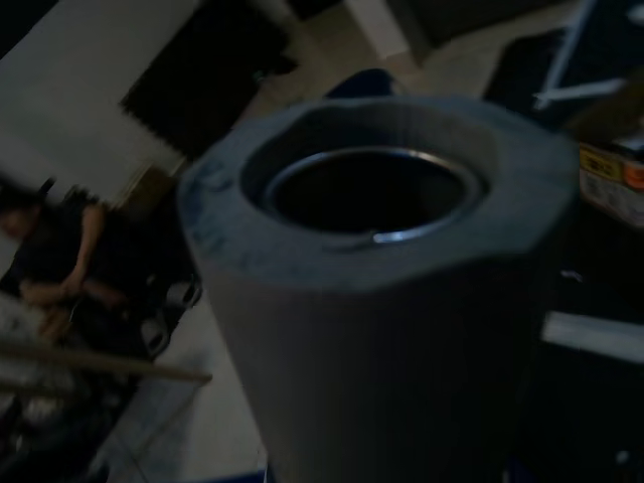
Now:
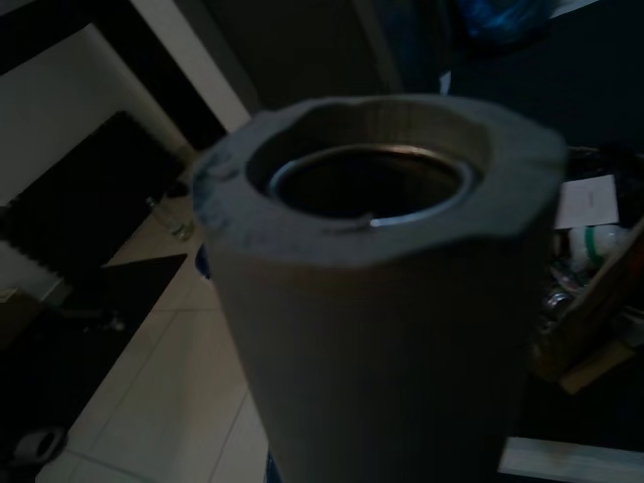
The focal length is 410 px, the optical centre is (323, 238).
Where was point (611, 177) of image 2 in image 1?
out of view
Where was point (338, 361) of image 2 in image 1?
on the gripper
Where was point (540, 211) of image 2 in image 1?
on the gripper
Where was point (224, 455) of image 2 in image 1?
hidden
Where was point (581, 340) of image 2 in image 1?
out of view
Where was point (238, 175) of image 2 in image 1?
on the gripper
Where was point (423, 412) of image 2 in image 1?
on the gripper
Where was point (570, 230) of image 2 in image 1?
out of view
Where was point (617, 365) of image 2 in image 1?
out of view
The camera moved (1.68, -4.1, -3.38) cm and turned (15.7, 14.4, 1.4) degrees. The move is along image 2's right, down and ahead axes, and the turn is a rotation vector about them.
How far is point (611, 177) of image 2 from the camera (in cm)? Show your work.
In image 1: out of view, so can't triangulate
Depth ≈ 81.5 cm
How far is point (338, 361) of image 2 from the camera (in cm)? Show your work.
In image 1: it moves with the camera, so can't triangulate
Depth ≈ 6.2 cm
